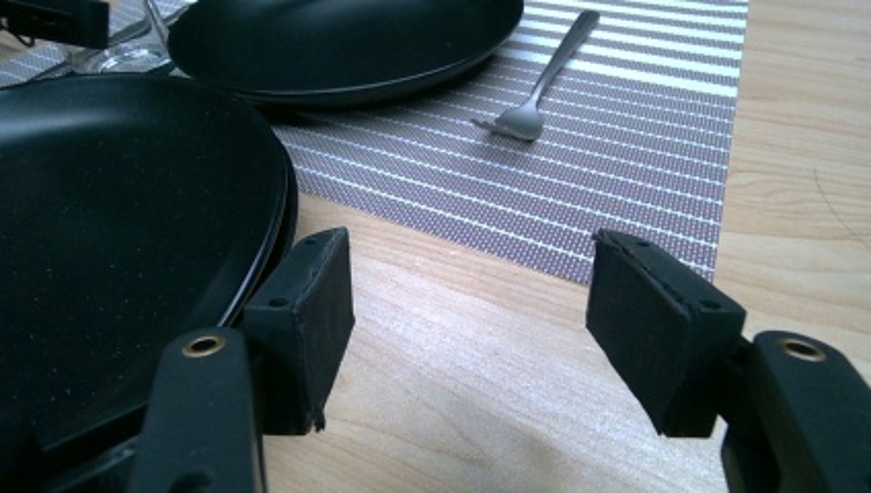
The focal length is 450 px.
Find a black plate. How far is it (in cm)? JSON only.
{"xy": [313, 54], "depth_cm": 27.5}
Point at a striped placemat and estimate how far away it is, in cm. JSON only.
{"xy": [621, 169], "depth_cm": 20.0}
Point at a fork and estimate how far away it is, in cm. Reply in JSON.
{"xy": [512, 118], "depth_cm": 22.2}
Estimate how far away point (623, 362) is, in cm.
8.9
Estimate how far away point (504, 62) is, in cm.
26.8
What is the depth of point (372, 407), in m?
0.136
